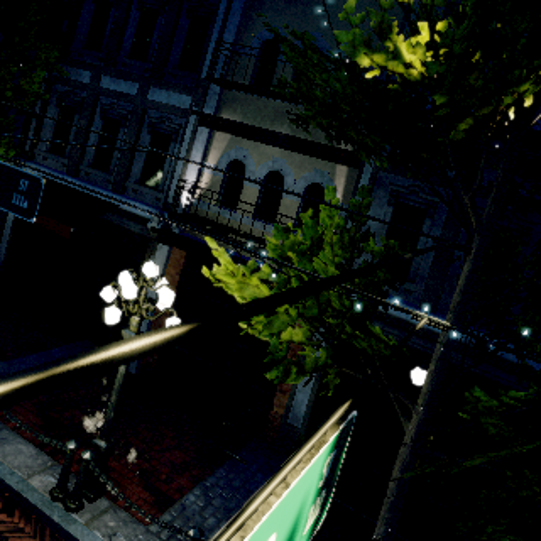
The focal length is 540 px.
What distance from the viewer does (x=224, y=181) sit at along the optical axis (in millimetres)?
12292

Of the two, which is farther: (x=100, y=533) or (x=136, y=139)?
(x=136, y=139)

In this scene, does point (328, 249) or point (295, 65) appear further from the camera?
point (328, 249)

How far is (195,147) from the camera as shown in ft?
40.0

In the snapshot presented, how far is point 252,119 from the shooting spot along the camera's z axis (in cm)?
1173

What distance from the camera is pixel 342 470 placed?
10880 mm

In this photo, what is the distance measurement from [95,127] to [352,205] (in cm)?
835

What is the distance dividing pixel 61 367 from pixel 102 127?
14.0 m

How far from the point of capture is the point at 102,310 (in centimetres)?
1368

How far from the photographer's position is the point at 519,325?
8.12m

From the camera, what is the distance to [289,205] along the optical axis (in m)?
11.6

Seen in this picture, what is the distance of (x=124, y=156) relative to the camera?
12947mm

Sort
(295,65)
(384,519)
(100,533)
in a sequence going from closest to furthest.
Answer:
(295,65) < (384,519) < (100,533)

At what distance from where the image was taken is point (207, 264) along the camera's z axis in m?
12.3

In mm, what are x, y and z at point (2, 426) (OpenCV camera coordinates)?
(-4628, 2569, 9683)

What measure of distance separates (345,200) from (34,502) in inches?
291

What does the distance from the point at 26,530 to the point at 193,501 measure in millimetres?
2571

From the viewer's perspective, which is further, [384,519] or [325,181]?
[325,181]

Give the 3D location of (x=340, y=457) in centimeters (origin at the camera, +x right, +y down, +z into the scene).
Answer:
(26, 69, 228)

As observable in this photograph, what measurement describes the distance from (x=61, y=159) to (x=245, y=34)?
606 centimetres

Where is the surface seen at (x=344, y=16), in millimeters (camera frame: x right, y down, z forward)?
(796, -2782, 5518)

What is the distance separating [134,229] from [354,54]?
27.8 ft

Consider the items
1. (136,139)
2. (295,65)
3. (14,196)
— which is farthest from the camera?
(136,139)
